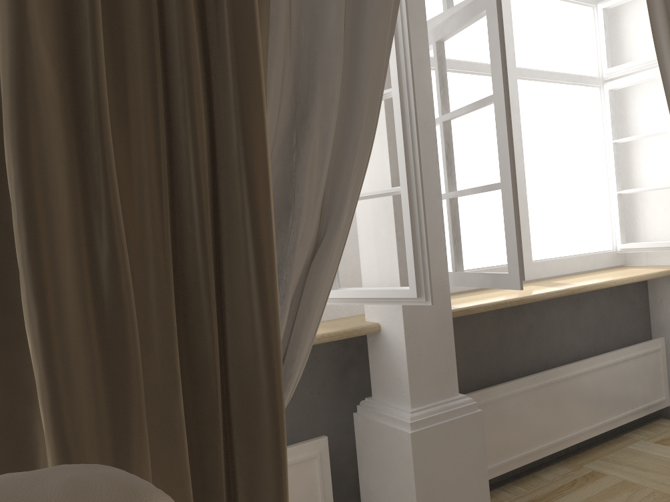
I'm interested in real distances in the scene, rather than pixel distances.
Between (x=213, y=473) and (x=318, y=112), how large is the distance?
2.39 feet

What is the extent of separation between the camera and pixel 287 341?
48.2 inches

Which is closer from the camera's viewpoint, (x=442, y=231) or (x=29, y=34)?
(x=29, y=34)

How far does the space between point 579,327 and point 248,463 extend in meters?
2.22

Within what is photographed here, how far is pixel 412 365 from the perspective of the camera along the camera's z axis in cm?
181

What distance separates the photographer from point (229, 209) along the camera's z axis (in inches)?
41.4

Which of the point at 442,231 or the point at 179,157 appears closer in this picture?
the point at 179,157

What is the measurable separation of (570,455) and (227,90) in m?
2.42

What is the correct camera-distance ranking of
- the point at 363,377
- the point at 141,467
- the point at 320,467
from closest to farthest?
the point at 141,467 < the point at 320,467 < the point at 363,377

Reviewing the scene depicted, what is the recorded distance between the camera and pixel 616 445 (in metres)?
2.80

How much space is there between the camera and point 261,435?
1.03 metres

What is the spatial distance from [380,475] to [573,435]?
1.15 meters

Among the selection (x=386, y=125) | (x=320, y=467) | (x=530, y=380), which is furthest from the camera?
(x=530, y=380)

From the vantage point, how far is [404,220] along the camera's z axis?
63.3 inches

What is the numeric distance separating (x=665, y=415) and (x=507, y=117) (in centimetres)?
221

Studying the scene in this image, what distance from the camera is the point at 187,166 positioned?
1.02 m

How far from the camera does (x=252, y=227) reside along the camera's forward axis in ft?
3.37

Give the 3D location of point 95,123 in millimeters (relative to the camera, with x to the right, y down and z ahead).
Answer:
(-368, -195, 905)

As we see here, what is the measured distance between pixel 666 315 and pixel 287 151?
8.65 feet

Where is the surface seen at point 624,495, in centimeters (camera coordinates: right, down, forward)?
(111, 94, 228)

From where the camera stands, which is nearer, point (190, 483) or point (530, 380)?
point (190, 483)

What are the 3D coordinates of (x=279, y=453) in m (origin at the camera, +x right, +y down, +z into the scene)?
(-0.10, 0.35, 1.03)

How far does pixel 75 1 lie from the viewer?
924 mm
